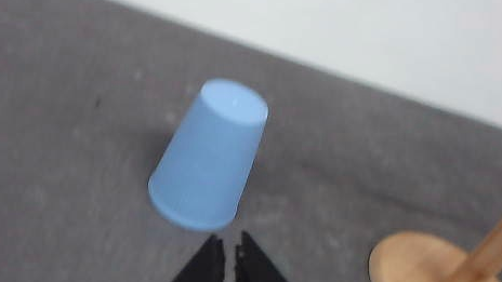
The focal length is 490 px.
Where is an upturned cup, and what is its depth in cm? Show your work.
Location: (208, 156)
Edge pixels: (182, 226), (233, 81)
Size in pixels = sqrt((233 - 182)^2 + (226 - 81)^2) = 154 px
Physical size: about 12.9 cm
Distance from the camera = focal length * physical size / size in pixels = 490 * 12.9 / 154 = 41.0 cm
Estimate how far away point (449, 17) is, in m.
0.75
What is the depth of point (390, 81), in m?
0.81
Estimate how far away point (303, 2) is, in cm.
73.6
